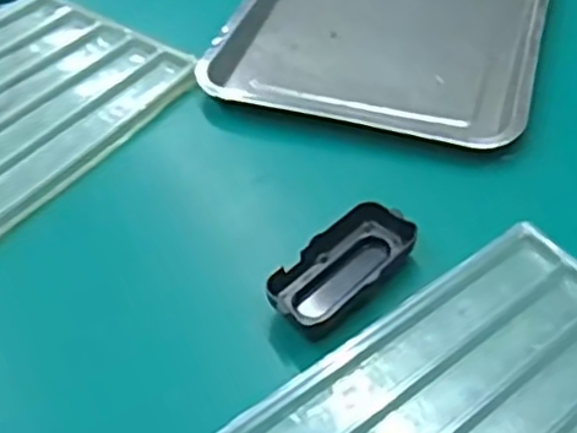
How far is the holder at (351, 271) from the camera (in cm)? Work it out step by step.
Edge pixels: (285, 318), (402, 215)
True size ~ 10.7 cm
Size in pixels = sqrt((402 - 285)**2 + (318 - 215)**2) = 156 px
Focal length ~ 780 px
Depth = focal length * true size / size in pixels = 780 * 10.7 / 156 = 53.5 cm
